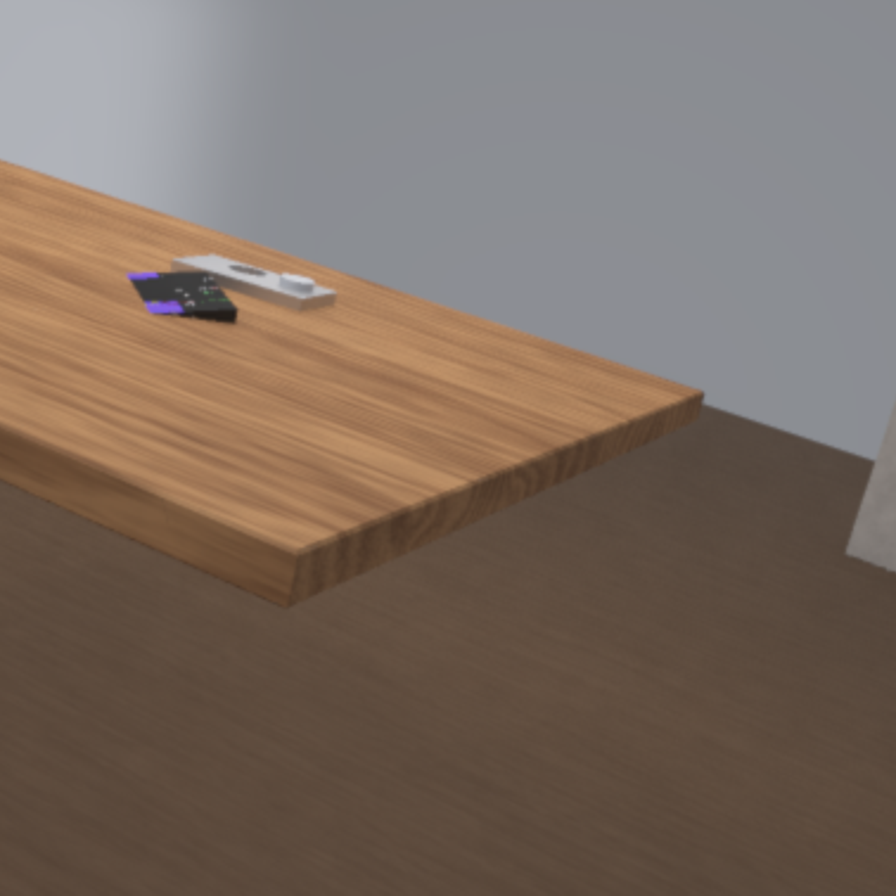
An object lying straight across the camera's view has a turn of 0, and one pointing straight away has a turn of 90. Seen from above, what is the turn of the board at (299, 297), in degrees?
20
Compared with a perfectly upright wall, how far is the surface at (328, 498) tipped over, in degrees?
90
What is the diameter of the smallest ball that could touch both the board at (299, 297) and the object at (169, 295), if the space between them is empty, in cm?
1
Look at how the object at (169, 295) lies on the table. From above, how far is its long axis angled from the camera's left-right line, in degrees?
68
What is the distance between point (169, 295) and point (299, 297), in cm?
12
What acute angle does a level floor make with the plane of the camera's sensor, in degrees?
73
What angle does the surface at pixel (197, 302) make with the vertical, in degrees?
79
